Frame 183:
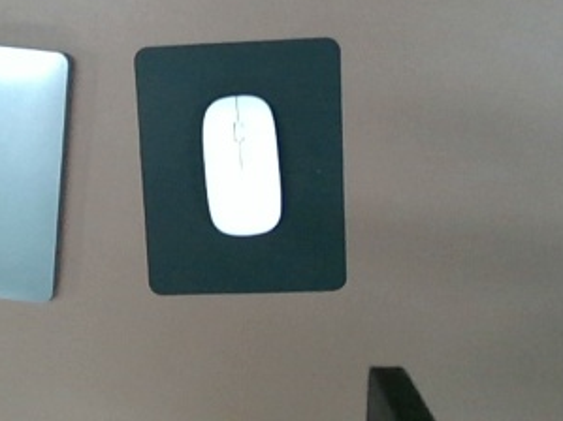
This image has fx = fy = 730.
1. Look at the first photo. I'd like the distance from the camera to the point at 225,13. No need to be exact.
566 mm.
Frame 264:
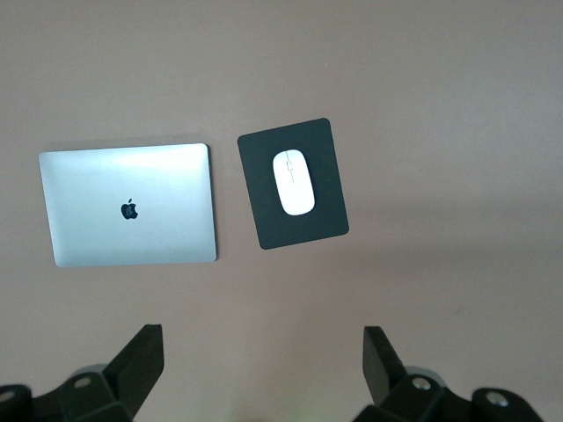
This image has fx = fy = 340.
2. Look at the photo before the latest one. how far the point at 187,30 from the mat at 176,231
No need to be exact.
167 mm.
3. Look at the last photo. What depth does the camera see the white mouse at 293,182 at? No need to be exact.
588 mm.
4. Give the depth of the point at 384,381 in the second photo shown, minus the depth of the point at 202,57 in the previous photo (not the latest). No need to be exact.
-454 mm.
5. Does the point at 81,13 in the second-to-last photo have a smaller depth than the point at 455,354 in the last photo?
Yep.
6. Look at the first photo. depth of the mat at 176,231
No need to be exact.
609 mm.
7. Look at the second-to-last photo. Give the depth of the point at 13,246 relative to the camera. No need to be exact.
597 mm.
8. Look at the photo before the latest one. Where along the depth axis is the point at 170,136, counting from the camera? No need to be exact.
588 mm.
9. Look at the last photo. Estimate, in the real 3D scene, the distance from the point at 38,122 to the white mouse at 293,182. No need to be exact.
465 mm.
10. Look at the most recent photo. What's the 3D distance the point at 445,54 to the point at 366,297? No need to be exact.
444 mm.
